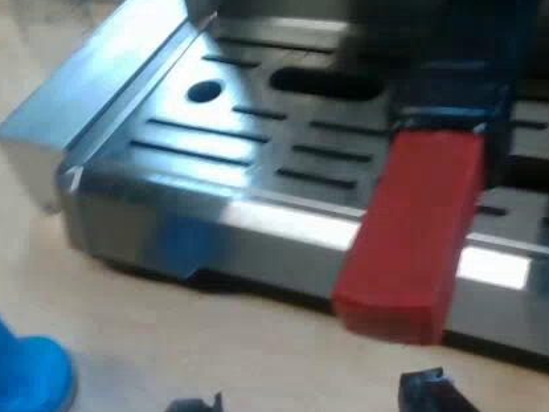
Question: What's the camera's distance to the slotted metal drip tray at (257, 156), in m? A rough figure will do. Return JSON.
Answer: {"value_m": 0.34}

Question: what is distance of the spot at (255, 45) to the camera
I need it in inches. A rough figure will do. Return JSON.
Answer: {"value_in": 16}

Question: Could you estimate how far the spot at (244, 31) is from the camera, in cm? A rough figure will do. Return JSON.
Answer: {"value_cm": 41}

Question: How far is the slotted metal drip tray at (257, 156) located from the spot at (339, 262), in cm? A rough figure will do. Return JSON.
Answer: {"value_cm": 6}

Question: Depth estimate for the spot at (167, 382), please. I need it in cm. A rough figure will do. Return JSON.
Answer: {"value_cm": 34}

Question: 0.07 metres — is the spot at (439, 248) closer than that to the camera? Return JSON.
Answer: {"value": false}

